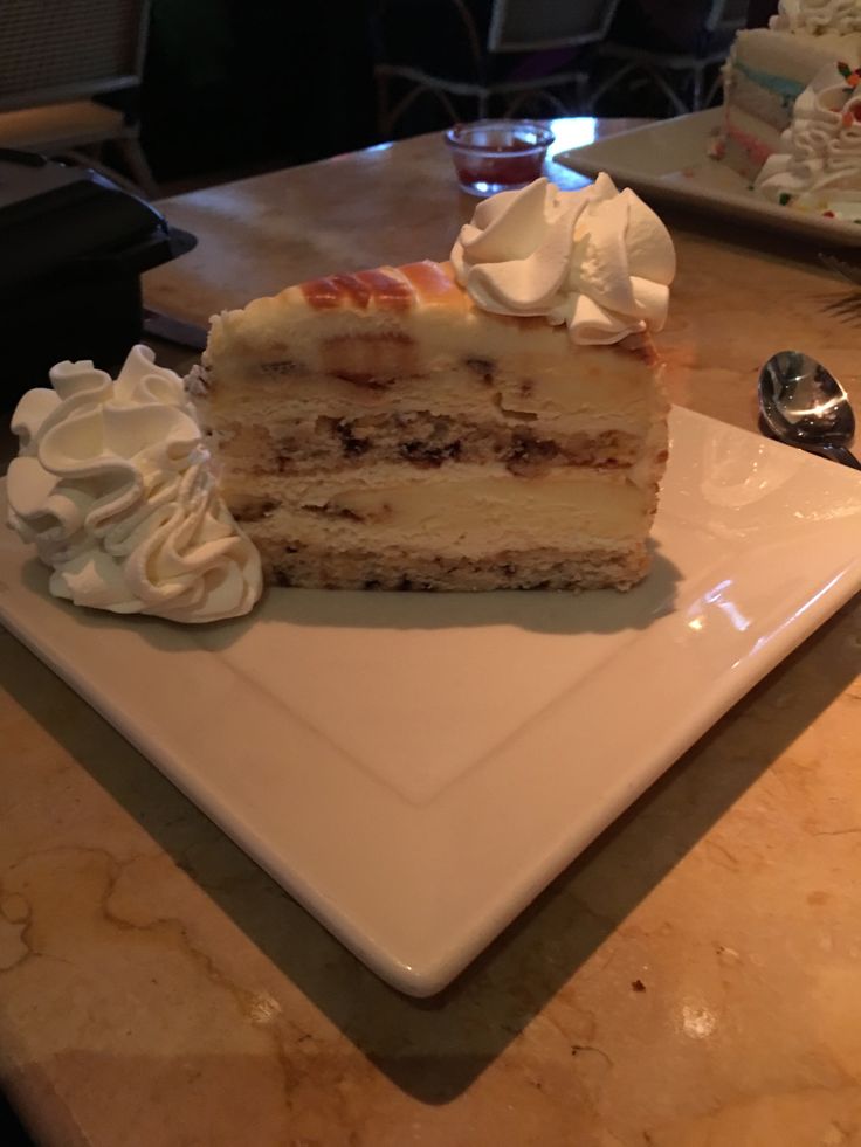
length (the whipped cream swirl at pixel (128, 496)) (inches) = 2.9
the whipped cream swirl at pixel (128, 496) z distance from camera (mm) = 349
